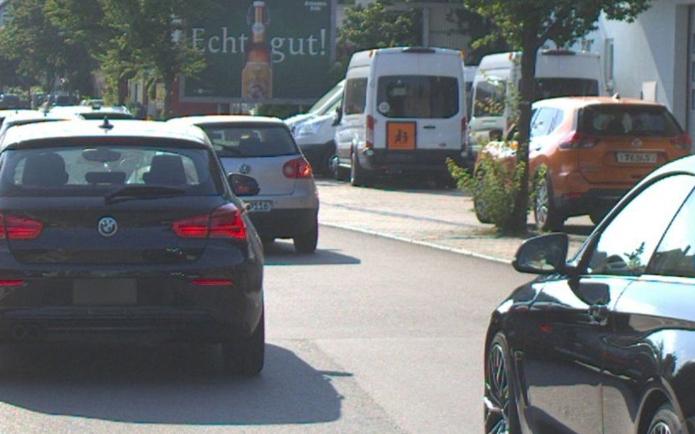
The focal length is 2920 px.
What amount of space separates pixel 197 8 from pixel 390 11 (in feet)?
18.3

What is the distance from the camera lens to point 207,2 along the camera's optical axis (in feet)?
227

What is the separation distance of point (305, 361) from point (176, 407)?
111 inches

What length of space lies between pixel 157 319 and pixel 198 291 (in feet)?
0.87

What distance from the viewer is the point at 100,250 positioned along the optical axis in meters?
15.3

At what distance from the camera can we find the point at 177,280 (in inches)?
605

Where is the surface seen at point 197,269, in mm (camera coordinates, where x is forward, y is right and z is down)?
(15435, -794, 276)

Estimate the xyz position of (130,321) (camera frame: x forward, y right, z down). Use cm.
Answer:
(1530, -113, 54)

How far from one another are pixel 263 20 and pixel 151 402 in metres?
56.9

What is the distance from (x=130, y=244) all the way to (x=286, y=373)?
4.37 feet

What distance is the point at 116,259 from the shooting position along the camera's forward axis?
15.3 m

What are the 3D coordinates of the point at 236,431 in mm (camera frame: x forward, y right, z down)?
(13925, -527, 1012)

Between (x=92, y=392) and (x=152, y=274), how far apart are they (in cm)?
76

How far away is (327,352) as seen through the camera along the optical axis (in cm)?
1848

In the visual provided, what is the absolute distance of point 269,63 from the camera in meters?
71.9

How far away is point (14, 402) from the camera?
15115 millimetres

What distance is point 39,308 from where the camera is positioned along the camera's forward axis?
15.4m

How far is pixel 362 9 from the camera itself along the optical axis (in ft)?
236
